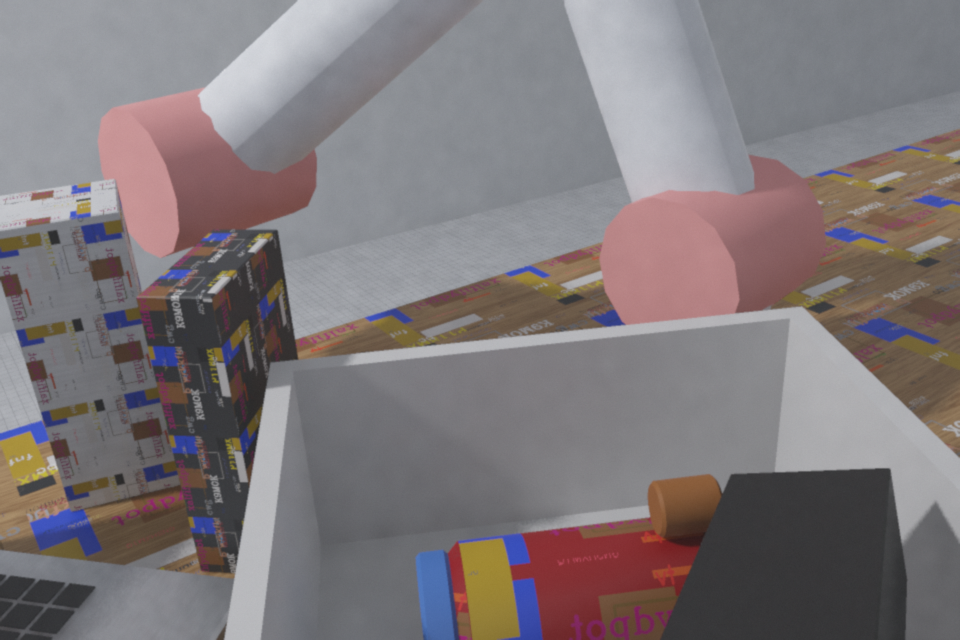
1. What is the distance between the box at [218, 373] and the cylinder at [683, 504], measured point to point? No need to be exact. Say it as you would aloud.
twenty-four centimetres
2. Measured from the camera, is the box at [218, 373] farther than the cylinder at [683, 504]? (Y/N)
Y
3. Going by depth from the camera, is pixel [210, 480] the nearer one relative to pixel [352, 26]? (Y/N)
Y
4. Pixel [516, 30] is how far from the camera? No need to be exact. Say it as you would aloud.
three hundred nineteen centimetres
